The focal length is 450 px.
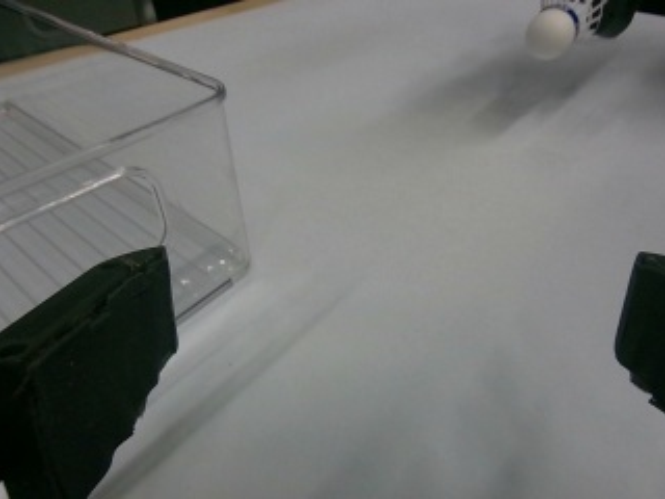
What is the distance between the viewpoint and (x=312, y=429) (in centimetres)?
14.1

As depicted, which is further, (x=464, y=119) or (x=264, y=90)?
(x=264, y=90)

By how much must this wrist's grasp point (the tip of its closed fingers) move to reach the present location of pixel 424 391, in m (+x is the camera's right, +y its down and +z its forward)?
(0.016, 0.040, 0.037)

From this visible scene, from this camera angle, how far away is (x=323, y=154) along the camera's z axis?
0.265 meters

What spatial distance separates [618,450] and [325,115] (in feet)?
0.807

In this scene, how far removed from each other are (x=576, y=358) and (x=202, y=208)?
142 mm

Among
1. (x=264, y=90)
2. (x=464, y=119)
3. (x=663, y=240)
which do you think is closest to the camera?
(x=663, y=240)

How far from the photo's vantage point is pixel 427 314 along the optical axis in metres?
0.175

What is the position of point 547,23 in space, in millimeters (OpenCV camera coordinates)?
(117, -123, 239)

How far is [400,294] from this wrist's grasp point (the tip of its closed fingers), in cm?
7.2

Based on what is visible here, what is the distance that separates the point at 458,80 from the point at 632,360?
1.013 ft

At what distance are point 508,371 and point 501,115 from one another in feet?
0.675

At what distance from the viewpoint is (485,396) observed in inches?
5.83

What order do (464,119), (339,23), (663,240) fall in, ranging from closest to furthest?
(663,240), (464,119), (339,23)

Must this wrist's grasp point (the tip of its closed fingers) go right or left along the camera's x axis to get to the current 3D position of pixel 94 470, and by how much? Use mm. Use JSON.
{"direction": "left", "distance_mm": 49}

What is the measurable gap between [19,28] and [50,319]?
0.241 m

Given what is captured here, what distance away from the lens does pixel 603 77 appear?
0.349m

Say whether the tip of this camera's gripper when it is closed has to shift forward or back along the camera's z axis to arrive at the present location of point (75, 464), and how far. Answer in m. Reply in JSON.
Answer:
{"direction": "back", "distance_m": 0.050}

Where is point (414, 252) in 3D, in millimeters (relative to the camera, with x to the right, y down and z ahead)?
(37, 1, 201)

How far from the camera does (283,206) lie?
22.8 cm

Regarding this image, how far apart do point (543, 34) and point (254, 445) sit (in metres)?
0.249

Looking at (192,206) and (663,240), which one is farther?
(663,240)

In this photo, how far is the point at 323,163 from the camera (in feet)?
0.845

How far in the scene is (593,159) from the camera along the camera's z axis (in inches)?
10.17

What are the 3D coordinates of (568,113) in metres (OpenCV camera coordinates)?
(0.163, -0.094, 0.303)

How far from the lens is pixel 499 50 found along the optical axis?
39.5 cm

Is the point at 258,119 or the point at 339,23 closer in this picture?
the point at 258,119
